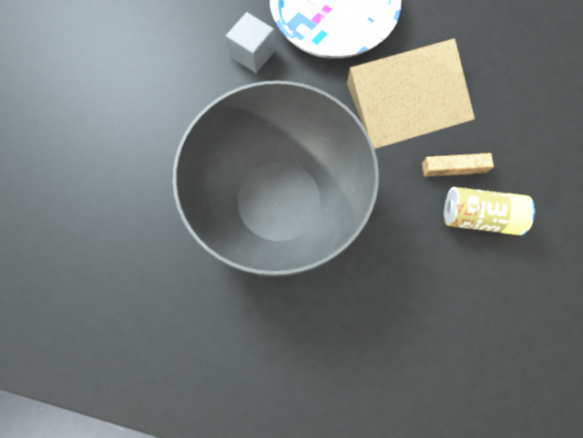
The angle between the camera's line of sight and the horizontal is 75 degrees.
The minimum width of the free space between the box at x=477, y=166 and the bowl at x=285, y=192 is 7.0cm.
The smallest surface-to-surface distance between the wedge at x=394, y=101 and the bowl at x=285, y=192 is 4.8cm.
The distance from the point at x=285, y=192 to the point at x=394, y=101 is 13.3cm.
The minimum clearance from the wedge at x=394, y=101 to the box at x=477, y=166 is 2.7cm.
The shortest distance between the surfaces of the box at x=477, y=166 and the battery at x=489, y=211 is 1.8cm.
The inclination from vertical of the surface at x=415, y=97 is 71 degrees.
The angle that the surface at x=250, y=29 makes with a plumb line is 90 degrees.
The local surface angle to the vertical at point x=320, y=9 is 90 degrees.
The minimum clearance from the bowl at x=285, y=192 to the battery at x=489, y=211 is 7.7cm.
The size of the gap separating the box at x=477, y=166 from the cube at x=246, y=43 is 18.0cm.
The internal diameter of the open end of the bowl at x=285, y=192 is 14.3cm.
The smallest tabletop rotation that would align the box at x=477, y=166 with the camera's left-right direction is 4 degrees.
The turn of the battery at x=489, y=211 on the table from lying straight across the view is 8 degrees.
